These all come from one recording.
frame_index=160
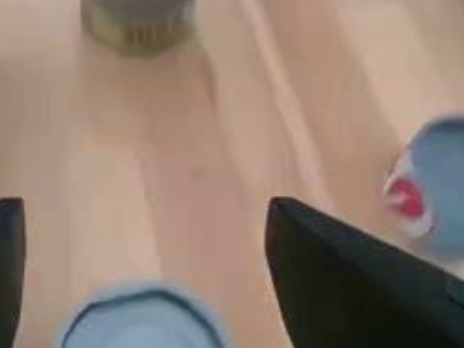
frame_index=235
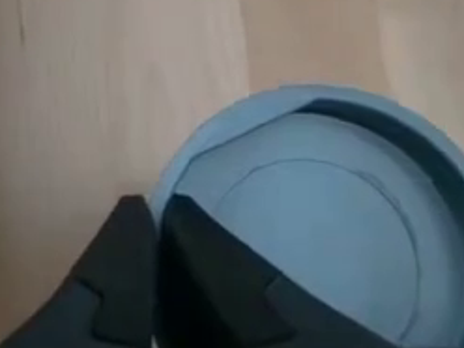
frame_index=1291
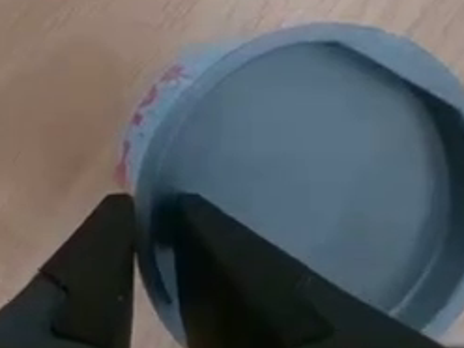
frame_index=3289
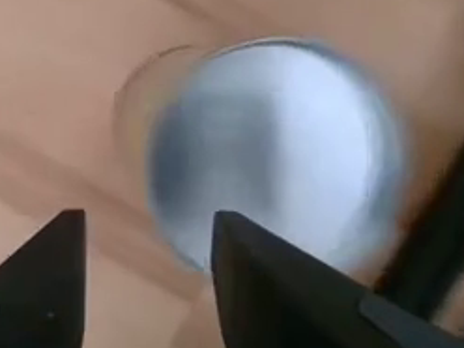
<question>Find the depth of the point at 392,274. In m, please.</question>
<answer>I'd say 0.279 m.</answer>
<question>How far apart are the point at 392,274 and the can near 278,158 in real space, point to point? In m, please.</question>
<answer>Just about 0.143 m.</answer>
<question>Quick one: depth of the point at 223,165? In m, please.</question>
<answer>About 0.152 m.</answer>
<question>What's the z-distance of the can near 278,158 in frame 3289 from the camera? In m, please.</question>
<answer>That's 0.155 m.</answer>
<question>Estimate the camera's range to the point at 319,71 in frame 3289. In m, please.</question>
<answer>I'd say 0.153 m.</answer>
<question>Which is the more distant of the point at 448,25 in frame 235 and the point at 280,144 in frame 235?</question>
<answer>The point at 448,25 in frame 235 is the more distant one.</answer>
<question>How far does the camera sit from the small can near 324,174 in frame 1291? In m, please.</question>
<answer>Depth: 0.121 m.</answer>
